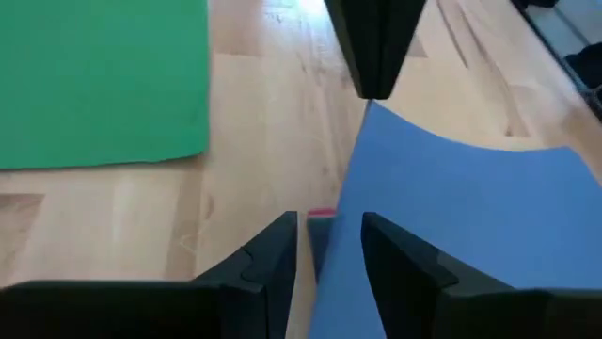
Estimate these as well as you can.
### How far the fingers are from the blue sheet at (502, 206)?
Around 18.9 centimeters

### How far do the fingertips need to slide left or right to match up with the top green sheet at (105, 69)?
Left: 16.4 centimeters

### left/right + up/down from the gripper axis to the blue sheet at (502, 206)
Right: 14.3 centimeters and down: 4.9 centimeters

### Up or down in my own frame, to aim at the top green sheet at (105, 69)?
Up

